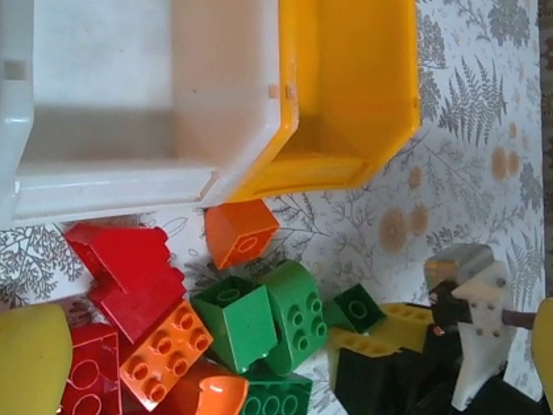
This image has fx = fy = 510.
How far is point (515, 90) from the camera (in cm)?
62.4
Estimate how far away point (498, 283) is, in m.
0.281
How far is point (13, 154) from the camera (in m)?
0.170
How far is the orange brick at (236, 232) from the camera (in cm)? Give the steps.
True size ≈ 4.4 cm
Edges: (205, 241), (278, 222)
Size in pixels = √((278 − 205)² + (241 − 222)²) = 75 px
Depth = focal length × true size ÷ size in pixels = 510 × 4.4 ÷ 75 = 29.9 cm
